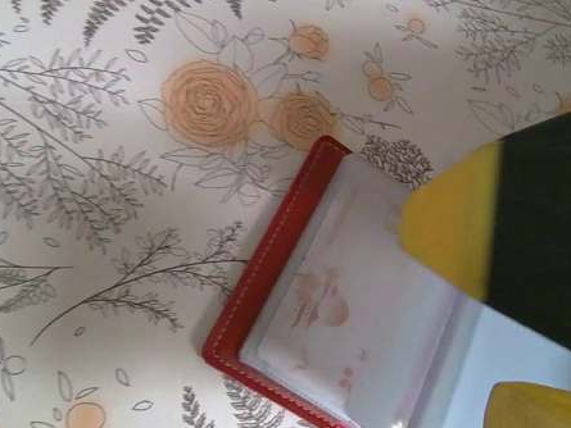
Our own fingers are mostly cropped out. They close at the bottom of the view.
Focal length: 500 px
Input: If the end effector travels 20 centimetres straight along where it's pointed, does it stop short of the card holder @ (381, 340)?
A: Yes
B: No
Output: B
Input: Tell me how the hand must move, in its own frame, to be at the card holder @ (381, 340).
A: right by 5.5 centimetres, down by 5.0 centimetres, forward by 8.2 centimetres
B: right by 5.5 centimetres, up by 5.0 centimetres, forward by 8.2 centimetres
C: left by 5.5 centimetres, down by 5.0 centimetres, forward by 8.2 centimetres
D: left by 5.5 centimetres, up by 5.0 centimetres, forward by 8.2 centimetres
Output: A
